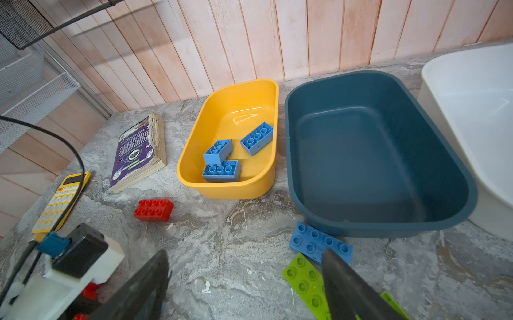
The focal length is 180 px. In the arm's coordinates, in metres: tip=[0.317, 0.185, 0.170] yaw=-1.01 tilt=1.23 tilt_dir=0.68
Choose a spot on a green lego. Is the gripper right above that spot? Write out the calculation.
Green lego: pixel (303, 277)
Going straight down, the gripper lands at: (286, 296)
Error right in the image: about 0.024 m
Error up in the image: about 0.013 m
Image right, in the arm's axes = (cos(yaw), sin(yaw)) = (cos(-1.01), sin(-1.01)) = (0.532, -0.847)
Image up, in the arm's axes = (-sin(yaw), cos(yaw)) = (0.847, 0.532)
Move = error right * image right + error up * image up = 0.024 * (0.532, -0.847) + 0.013 * (0.847, 0.532) = (0.024, -0.013) m
Target = tip + move = (0.317, 0.185) + (0.024, -0.013) = (0.341, 0.172) m
Distance to move = sqrt(0.024^2 + (-0.013)^2) = 0.027 m
Lined up (within 0.02 m)? 0.027 >= 0.02, so no
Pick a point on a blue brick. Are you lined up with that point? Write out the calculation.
Blue brick: pixel (221, 149)
Going straight down, the gripper lands at: (286, 296)
Error right in the image: about -0.076 m
Error up in the image: about 0.201 m
Image right, in the arm's axes = (cos(yaw), sin(yaw)) = (cos(-1.01), sin(-1.01)) = (0.532, -0.847)
Image up, in the arm's axes = (-sin(yaw), cos(yaw)) = (0.847, 0.532)
Move = error right * image right + error up * image up = -0.076 * (0.532, -0.847) + 0.201 * (0.847, 0.532) = (0.130, 0.171) m
Target = tip + move = (0.317, 0.185) + (0.130, 0.171) = (0.447, 0.356) m
Distance to move = sqrt(0.130^2 + 0.171^2) = 0.215 m
Lined up (within 0.02 m)? 0.215 >= 0.02, so no
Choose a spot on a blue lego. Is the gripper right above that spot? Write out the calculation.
Blue lego: pixel (310, 241)
Going straight down, the gripper lands at: (286, 296)
Error right in the image: about 0.039 m
Error up in the image: about 0.047 m
Image right, in the arm's axes = (cos(yaw), sin(yaw)) = (cos(-1.01), sin(-1.01)) = (0.532, -0.847)
Image up, in the arm's axes = (-sin(yaw), cos(yaw)) = (0.847, 0.532)
Move = error right * image right + error up * image up = 0.039 * (0.532, -0.847) + 0.047 * (0.847, 0.532) = (0.061, -0.008) m
Target = tip + move = (0.317, 0.185) + (0.061, -0.008) = (0.378, 0.177) m
Distance to move = sqrt(0.061^2 + (-0.008)^2) = 0.062 m
Lined up (within 0.02 m)? 0.062 >= 0.02, so no
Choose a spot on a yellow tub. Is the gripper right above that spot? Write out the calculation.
Yellow tub: pixel (243, 104)
Going straight down, the gripper lands at: (286, 296)
Error right in the image: about -0.040 m
Error up in the image: about 0.345 m
Image right, in the arm's axes = (cos(yaw), sin(yaw)) = (cos(-1.01), sin(-1.01)) = (0.532, -0.847)
Image up, in the arm's axes = (-sin(yaw), cos(yaw)) = (0.847, 0.532)
Move = error right * image right + error up * image up = -0.040 * (0.532, -0.847) + 0.345 * (0.847, 0.532) = (0.271, 0.217) m
Target = tip + move = (0.317, 0.185) + (0.271, 0.217) = (0.588, 0.402) m
Distance to move = sqrt(0.271^2 + 0.217^2) = 0.347 m
Lined up (within 0.02 m)? 0.347 >= 0.02, so no
